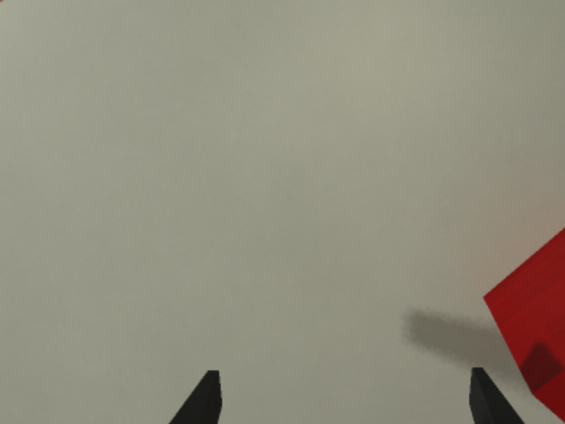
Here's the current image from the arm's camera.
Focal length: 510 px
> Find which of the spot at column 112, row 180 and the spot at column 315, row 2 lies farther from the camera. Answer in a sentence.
Measured from the camera, the farther of the spot at column 112, row 180 and the spot at column 315, row 2 is the spot at column 112, row 180.
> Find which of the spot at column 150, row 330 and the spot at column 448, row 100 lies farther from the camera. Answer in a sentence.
Measured from the camera, the farther of the spot at column 150, row 330 and the spot at column 448, row 100 is the spot at column 150, row 330.
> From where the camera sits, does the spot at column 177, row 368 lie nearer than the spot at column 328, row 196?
No
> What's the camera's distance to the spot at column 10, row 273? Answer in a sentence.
The z-distance from the camera to the spot at column 10, row 273 is 22.2 centimeters.
